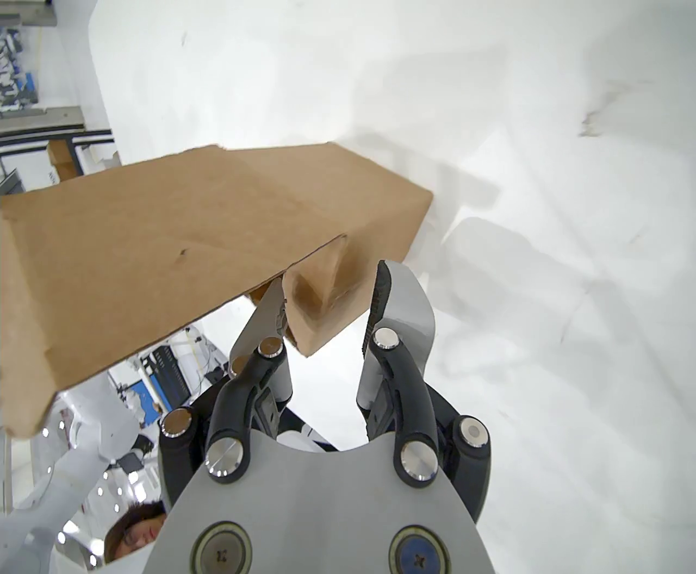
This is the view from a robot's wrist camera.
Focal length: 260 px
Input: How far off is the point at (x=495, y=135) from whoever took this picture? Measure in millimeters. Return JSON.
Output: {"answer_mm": 110}
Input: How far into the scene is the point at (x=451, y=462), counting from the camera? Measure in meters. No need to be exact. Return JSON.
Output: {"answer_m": 0.06}
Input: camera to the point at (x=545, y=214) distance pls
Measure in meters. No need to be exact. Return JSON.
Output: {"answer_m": 0.11}
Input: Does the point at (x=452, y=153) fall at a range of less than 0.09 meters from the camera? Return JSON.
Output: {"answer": false}
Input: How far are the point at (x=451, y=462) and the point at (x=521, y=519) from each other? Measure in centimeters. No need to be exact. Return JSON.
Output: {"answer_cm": 21}
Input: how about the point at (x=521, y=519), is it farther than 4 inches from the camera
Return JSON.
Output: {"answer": true}
